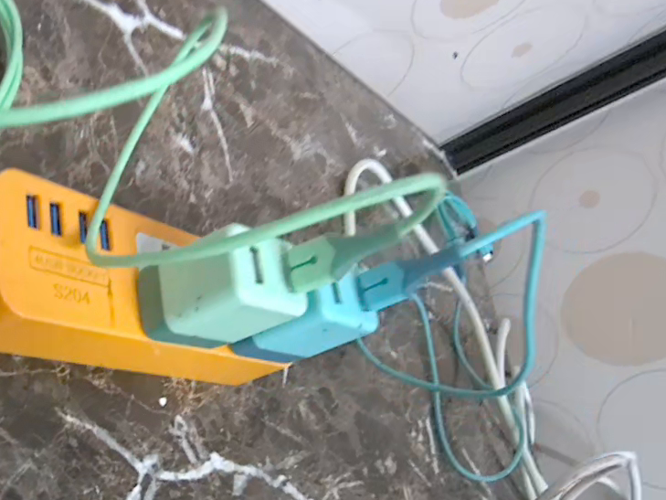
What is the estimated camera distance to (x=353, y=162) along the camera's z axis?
528 millimetres

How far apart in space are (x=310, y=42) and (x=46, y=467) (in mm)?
426

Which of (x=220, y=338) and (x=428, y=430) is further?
(x=428, y=430)

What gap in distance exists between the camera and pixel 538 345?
2.503 ft

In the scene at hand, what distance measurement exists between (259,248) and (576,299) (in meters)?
0.611

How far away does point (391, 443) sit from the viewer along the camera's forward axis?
41.9cm

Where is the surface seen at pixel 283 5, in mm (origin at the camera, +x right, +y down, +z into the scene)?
(-47, -186, 555)

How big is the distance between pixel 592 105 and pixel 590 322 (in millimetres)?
206

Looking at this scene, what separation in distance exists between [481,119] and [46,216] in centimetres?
67.1

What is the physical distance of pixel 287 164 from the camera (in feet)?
1.408

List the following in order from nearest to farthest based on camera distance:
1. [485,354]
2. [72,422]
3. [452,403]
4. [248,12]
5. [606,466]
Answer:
[72,422], [248,12], [452,403], [485,354], [606,466]

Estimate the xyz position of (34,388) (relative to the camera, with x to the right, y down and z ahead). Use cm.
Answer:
(-10.1, 4.4, 19.3)

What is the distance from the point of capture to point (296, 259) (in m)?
0.215

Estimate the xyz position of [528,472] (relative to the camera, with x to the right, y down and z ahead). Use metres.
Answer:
(0.154, 0.178, 0.586)

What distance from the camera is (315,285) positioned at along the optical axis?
0.217 metres

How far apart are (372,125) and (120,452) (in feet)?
1.401

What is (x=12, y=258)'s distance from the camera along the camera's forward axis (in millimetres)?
171

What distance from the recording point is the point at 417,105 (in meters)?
0.746

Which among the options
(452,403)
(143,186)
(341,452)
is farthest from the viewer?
(452,403)

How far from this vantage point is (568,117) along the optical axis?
2.587ft

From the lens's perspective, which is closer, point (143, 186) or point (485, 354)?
point (143, 186)

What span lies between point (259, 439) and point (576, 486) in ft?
1.281
